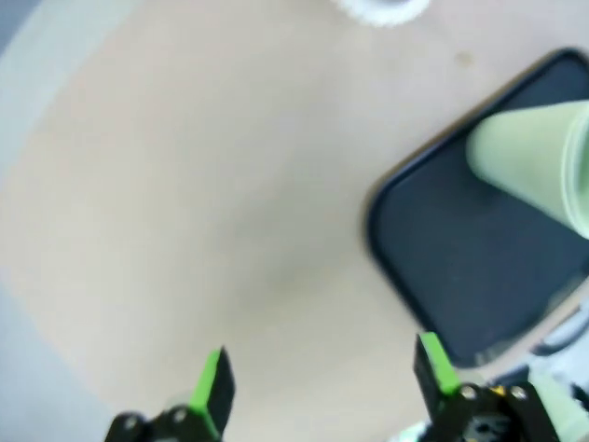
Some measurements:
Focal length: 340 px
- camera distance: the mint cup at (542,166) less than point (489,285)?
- Yes
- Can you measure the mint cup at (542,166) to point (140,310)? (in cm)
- 40.3 centimeters
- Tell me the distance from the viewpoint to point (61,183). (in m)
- 0.317 meters
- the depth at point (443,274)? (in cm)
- 32.2 centimeters
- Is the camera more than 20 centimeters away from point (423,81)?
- Yes
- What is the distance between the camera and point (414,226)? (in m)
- 0.309 meters
